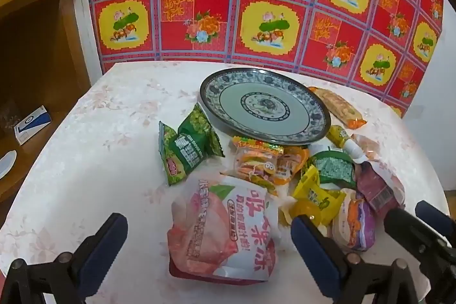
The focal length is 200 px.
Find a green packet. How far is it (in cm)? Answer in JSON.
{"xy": [184, 148], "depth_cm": 16.0}
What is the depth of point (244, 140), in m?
0.18
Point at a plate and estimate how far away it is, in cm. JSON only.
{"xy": [265, 106], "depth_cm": 24.9}
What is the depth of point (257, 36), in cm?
32.4
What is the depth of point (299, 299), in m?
0.11
